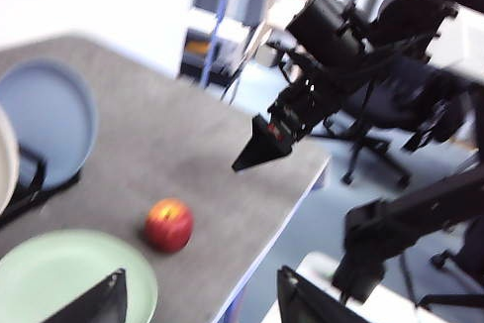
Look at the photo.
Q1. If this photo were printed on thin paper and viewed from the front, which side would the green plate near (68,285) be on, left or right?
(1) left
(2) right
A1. 1

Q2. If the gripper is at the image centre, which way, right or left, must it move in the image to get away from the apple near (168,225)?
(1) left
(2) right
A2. 2

